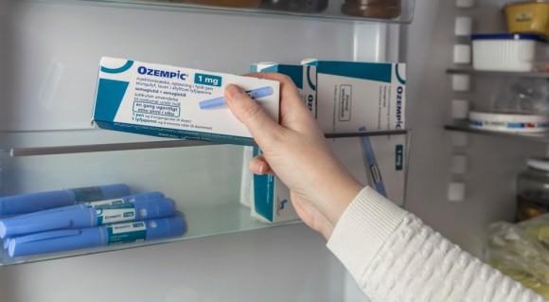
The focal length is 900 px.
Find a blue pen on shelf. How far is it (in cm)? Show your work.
Location: (97, 236)
Endpoints: (8, 247), (185, 226)
Apparent span = √((185 - 8)² + (247 - 226)²) = 178 px
Actual span ≈ 16.0 cm
Depth = focal length × actual span / apparent span = 900 × 16.0 / 178 = 80.9 cm
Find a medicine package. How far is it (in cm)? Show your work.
Location: (174, 101)
Endpoints: (97, 94), (276, 111)
Apparent span = √((276 - 97)² + (111 - 94)²) = 180 px
Actual span ≈ 15.5 cm
Depth = focal length × actual span / apparent span = 900 × 15.5 / 180 = 77.5 cm
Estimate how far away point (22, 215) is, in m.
0.79
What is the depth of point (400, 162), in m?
0.95
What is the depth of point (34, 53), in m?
0.84
